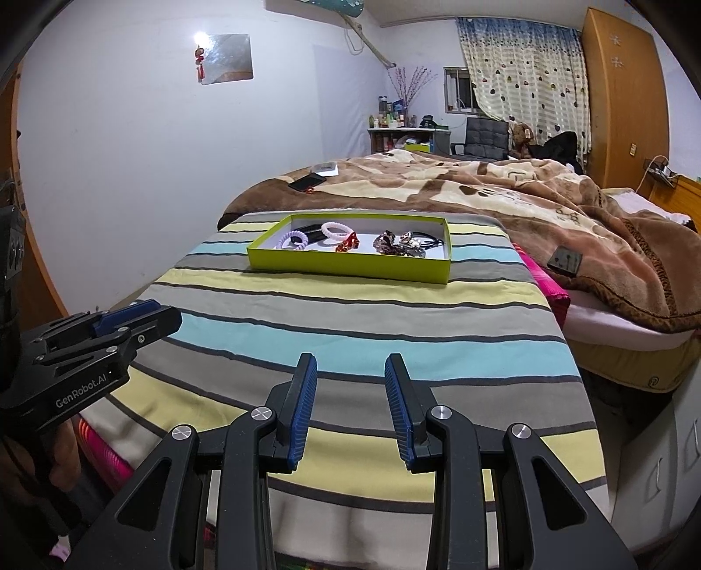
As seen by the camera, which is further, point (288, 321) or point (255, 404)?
point (288, 321)

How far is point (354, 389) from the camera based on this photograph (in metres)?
0.202

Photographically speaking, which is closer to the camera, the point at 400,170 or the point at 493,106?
the point at 400,170

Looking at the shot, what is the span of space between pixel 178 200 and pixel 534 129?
2895mm

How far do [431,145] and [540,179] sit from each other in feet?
4.798

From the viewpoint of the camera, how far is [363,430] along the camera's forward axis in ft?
0.555

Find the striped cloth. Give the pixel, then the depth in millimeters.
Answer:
(351, 316), 277 millimeters

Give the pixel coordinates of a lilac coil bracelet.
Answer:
(295, 240)

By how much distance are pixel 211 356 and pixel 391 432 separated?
0.183 metres

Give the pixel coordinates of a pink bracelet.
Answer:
[338,229]

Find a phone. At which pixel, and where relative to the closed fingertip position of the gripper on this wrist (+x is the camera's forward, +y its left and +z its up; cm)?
(307, 182), offset (88.6, 16.8, 48.9)

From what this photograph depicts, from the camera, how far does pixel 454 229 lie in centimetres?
44.8

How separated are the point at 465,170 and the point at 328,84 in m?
1.543

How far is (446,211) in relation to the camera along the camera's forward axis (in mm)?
714

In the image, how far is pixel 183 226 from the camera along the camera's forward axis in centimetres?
137.4

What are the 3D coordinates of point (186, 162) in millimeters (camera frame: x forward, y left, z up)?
(1239, 953, 780)

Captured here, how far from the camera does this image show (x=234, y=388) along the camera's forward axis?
204mm

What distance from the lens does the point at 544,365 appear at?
7.51 inches

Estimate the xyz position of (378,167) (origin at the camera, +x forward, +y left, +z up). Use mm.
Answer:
(1197, -145, 616)

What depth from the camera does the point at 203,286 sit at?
351mm

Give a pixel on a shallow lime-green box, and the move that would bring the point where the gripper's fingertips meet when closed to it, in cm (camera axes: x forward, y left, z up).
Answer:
(351, 265), offset (20.1, -0.2, 7.2)

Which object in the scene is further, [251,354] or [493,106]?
[493,106]
